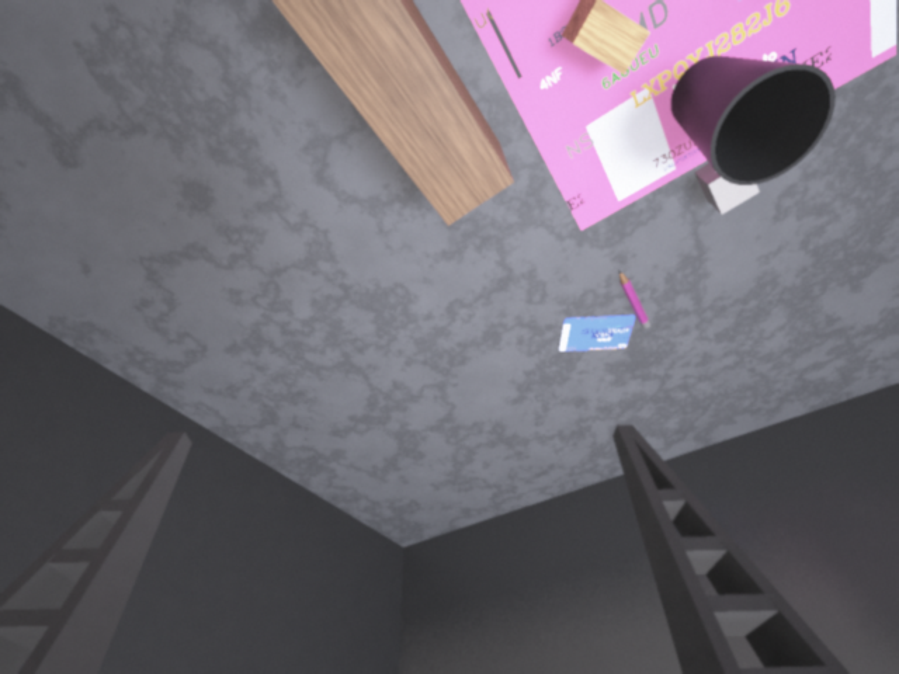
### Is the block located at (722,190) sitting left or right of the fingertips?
right

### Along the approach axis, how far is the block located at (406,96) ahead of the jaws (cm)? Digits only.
26.7

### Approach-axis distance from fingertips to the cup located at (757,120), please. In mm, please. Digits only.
318

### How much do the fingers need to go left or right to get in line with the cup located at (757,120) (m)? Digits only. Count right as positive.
0.262

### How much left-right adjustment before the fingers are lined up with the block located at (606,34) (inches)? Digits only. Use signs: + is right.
5.0

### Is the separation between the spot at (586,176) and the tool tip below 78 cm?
yes

